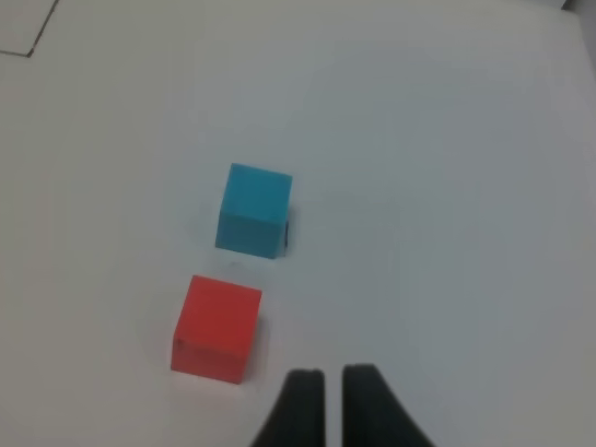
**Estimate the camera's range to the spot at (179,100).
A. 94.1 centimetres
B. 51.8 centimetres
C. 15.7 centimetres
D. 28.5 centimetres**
B. 51.8 centimetres

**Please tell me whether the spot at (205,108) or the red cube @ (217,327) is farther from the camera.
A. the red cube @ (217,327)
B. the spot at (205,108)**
B. the spot at (205,108)

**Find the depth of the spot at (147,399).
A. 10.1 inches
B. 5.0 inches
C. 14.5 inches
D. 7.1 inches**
C. 14.5 inches

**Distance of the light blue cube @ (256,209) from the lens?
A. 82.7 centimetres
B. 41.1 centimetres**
B. 41.1 centimetres

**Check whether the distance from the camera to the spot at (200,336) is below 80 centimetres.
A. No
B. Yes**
B. Yes

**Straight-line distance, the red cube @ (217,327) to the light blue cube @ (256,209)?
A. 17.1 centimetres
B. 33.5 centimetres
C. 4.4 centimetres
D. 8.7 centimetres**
D. 8.7 centimetres

